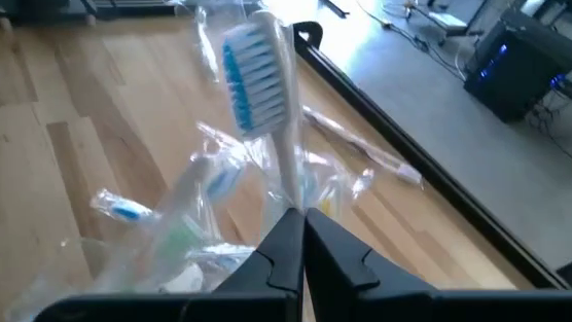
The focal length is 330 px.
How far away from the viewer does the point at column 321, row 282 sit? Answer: 0.081 m from the camera.
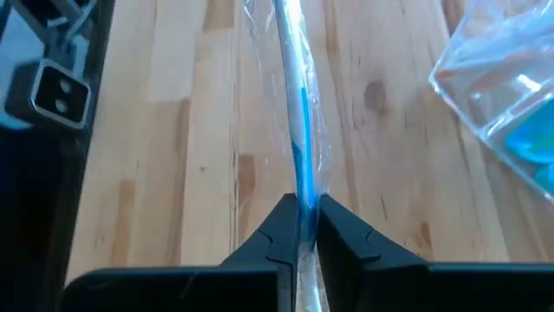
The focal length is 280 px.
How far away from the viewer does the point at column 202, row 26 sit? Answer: 0.266 m from the camera.
